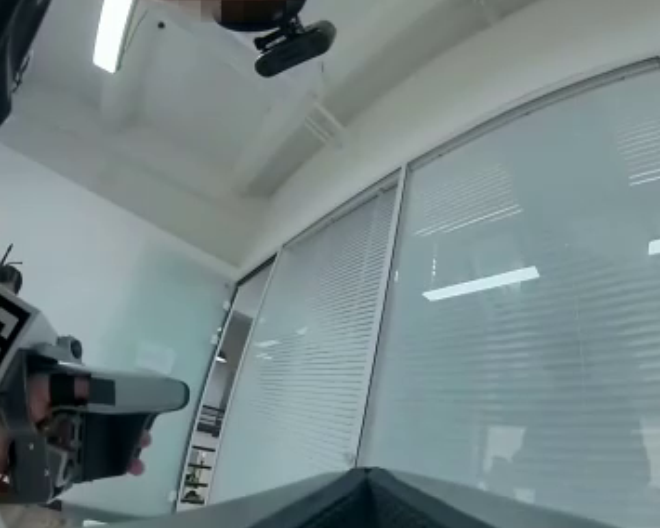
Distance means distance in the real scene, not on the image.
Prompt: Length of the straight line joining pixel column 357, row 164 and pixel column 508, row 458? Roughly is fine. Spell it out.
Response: sixty-eight inches

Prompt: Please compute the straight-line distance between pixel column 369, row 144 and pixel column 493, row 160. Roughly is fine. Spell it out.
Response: forty-three inches

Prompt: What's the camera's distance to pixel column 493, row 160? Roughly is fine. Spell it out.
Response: thirty-four inches

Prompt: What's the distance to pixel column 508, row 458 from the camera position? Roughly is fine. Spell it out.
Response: fifteen inches

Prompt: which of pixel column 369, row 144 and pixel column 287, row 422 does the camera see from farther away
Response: pixel column 369, row 144

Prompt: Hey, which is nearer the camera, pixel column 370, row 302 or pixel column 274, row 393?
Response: pixel column 370, row 302

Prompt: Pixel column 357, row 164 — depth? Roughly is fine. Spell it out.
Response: seventy inches

